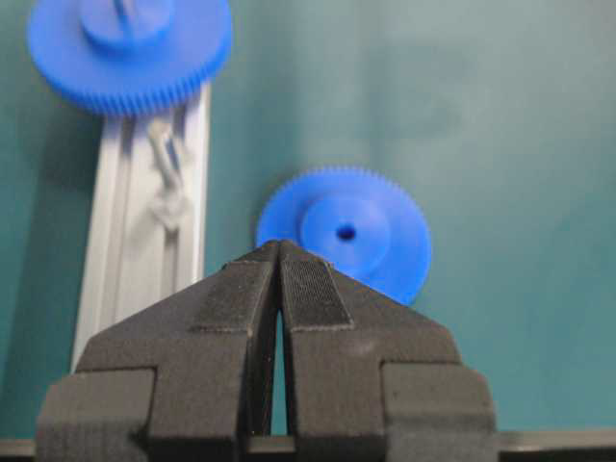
Input: What's the camera's distance to point (148, 250)? Use inches.
Output: 13.3
Input: What's the camera's distance to point (372, 397)? Use inches.
Output: 3.4
Input: What's the camera's distance to point (535, 57)? Use inches.
Output: 17.7
Input: What's the camera's distance to point (119, 420)? Use inches.
Output: 3.3
Input: What's the camera's distance to point (490, 249)? Use inches.
Output: 14.9
Input: What's the camera's distance to point (424, 301)? Use inches.
Output: 14.2
Input: Estimate depth: point (123, 63). Use inches.
Output: 14.4
